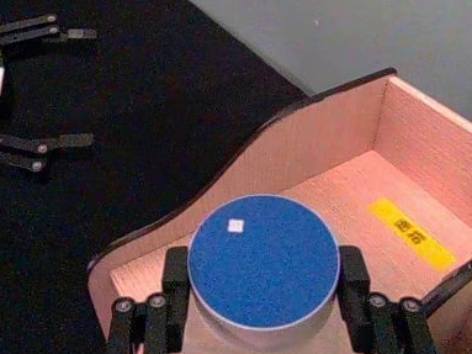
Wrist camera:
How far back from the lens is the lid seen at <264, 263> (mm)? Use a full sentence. In this image, the depth of the lid seen at <264, 263> is roughly 148 millimeters.
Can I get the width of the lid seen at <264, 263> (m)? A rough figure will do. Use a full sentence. The breadth of the lid seen at <264, 263> is about 0.05 meters.
